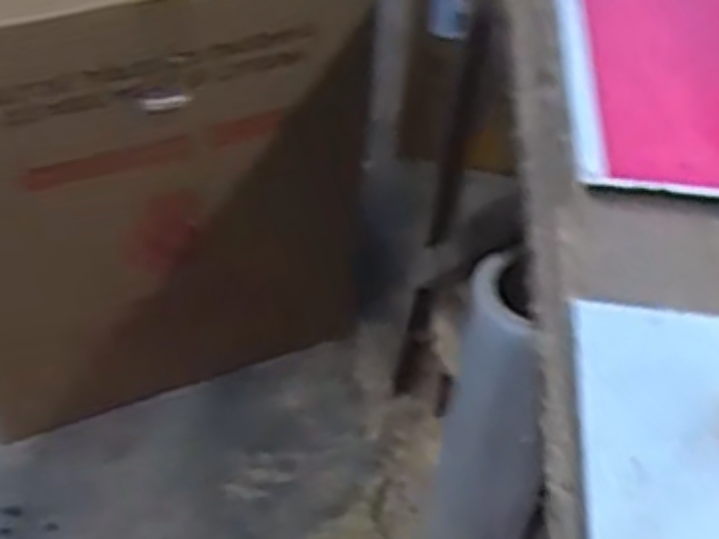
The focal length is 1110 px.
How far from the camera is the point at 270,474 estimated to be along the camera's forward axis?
1.34 m

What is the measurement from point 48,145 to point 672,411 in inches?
28.19

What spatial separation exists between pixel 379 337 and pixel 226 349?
201 mm

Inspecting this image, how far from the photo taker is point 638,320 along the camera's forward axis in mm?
609

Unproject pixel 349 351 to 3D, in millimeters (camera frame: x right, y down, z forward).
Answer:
(-13, 108, 1456)

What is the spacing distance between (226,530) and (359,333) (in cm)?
32.0

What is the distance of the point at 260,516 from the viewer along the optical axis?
1312 mm

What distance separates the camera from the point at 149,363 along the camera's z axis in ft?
4.42

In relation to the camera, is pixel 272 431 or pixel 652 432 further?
pixel 272 431

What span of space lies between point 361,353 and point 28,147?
0.55 m

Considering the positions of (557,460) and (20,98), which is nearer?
(557,460)

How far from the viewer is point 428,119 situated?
1696 millimetres

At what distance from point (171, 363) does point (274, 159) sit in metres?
0.29

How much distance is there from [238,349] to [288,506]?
0.23 meters

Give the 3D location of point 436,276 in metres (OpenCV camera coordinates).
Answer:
(0.088, 0.008, 1.262)

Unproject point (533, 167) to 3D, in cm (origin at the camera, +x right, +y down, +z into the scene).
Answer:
(12.0, -7.0, 76.2)

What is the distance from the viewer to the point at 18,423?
1.37 m

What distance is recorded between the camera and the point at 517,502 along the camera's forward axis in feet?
3.70

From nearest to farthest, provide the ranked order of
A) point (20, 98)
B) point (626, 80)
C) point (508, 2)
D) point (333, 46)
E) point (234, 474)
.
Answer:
point (626, 80)
point (508, 2)
point (20, 98)
point (333, 46)
point (234, 474)

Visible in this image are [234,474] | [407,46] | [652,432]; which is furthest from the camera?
[407,46]

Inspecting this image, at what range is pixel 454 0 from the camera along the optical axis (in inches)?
60.70

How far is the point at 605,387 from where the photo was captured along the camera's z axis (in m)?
0.57

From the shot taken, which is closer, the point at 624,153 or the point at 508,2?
the point at 624,153
